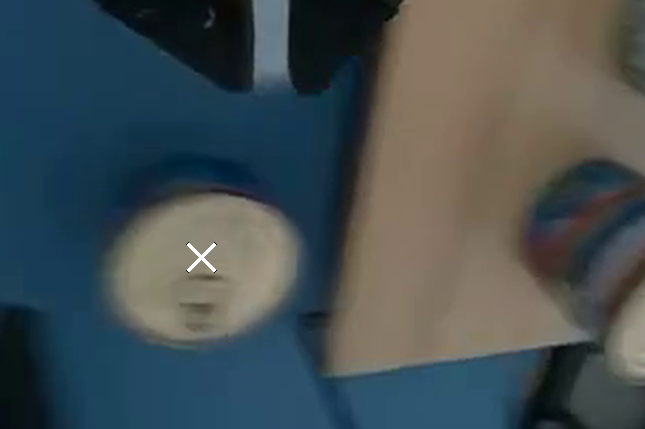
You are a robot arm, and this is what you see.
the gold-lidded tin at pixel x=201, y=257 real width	87 millimeters
